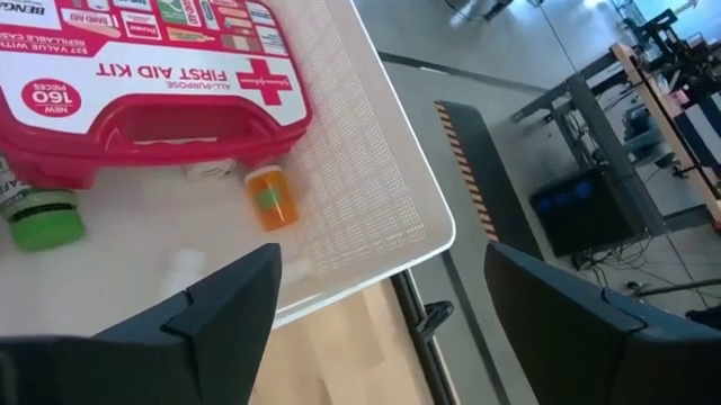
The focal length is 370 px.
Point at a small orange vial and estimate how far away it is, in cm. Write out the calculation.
Position in the image: (268, 197)
Endpoints: (260, 169), (284, 226)
Apparent span = √((284 − 260)² + (226 − 169)²) = 62 px
True span ≈ 6.4 cm
Distance = focal length × true span ÷ apparent span = 370 × 6.4 ÷ 62 = 38.2 cm
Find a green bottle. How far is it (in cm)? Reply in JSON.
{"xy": [45, 219], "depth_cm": 27.7}
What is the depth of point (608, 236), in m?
2.256
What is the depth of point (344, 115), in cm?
35.1
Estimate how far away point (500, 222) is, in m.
2.244
